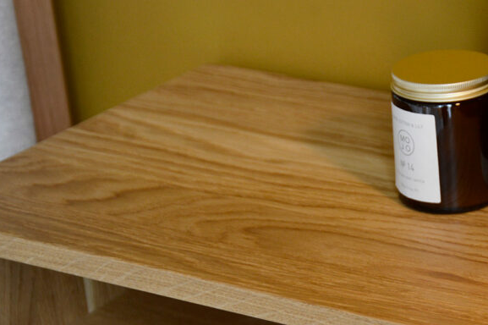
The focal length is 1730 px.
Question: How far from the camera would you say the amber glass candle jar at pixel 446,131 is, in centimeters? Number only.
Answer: 108.9

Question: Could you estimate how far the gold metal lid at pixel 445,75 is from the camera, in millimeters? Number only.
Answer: 1093

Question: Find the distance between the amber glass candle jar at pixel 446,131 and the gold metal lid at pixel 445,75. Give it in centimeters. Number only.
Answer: 3.6

